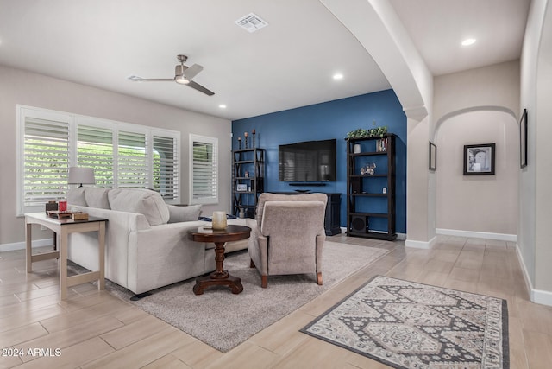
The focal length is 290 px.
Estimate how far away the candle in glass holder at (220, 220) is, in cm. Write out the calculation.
Endpoints: (219, 210), (219, 230)
Actual size ≈ 18.4 cm
Apparent size = 230 - 210 = 20 px
Distance = focal length × actual size / apparent size = 290 × 18.4 / 20 = 266.8 cm
